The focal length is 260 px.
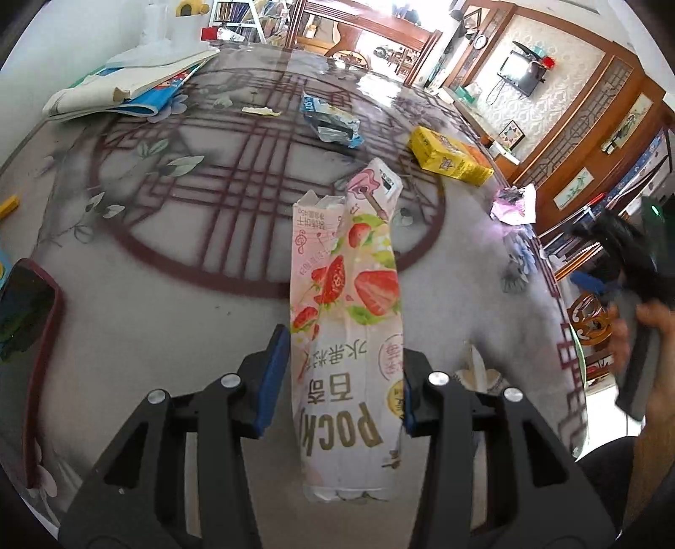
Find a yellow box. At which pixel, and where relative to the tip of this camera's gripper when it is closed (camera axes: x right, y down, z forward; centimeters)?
(447, 156), offset (14.7, -17.6, 16.6)

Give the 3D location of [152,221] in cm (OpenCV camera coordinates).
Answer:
(-13.4, -3.2, 15.4)

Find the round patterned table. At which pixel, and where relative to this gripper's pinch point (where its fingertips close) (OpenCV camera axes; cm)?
(169, 296), offset (-10.1, -1.6, 0.4)

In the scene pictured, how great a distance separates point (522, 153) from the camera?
6.819 ft

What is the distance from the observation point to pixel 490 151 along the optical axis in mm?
2172

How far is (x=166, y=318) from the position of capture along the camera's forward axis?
127 mm

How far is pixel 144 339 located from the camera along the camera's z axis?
4.56 inches

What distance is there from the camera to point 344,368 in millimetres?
87

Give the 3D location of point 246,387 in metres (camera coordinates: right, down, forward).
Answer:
(-0.029, 0.040, 0.074)

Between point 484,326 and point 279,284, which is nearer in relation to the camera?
point 279,284

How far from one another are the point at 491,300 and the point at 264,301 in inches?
8.39

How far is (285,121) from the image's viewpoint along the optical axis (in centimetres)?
27.1

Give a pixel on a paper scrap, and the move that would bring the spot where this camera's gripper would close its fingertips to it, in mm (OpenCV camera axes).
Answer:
[262,111], offset (-90, -224, 140)

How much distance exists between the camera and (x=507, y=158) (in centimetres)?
203.5

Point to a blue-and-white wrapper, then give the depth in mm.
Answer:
(333,123), 242 mm

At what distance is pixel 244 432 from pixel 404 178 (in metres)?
0.286

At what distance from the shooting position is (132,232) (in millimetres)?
144

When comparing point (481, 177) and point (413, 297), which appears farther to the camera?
point (481, 177)

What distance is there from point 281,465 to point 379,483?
0.232 feet

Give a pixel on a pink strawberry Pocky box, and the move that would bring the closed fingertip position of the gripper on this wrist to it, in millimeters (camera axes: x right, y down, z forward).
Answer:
[346, 296], offset (4, -23, -31)

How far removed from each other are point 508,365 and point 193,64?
0.561 m

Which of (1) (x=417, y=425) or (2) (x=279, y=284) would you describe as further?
(2) (x=279, y=284)

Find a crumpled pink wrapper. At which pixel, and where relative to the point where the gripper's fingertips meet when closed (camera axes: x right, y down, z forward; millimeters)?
(513, 203), offset (229, -114, 141)
